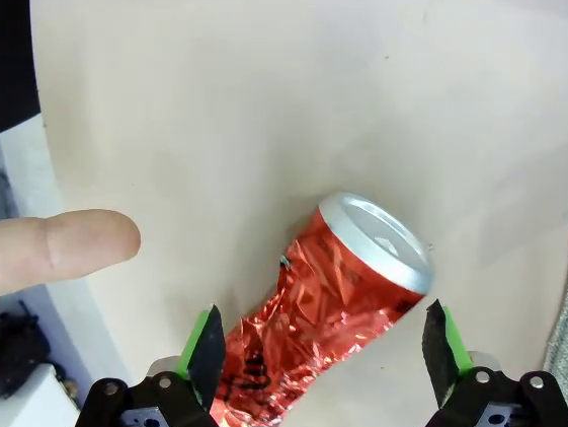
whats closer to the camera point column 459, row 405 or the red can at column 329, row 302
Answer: point column 459, row 405
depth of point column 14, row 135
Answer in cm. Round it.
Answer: ~113 cm
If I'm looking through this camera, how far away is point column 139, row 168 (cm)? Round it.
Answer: ~16 cm
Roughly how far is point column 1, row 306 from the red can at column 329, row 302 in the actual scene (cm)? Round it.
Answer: ~189 cm
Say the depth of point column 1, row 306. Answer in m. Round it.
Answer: ~1.35 m
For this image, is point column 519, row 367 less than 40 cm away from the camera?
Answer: yes
